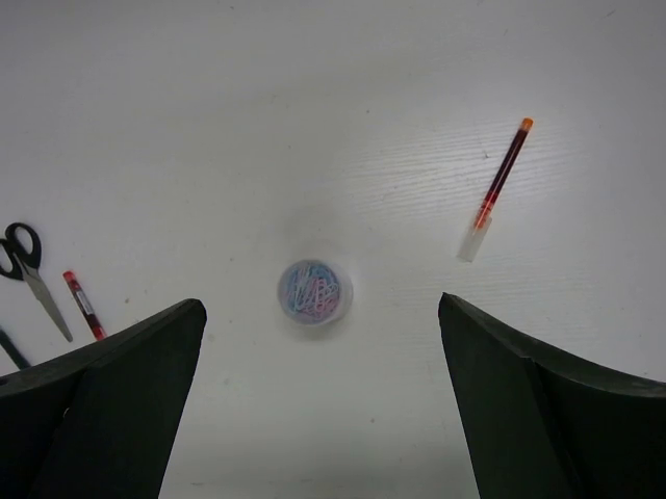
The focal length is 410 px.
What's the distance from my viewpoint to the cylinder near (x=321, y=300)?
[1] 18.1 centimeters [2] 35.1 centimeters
2
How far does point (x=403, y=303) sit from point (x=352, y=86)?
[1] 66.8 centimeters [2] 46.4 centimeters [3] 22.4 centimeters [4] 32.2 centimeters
3
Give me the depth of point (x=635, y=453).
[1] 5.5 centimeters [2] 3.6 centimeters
1
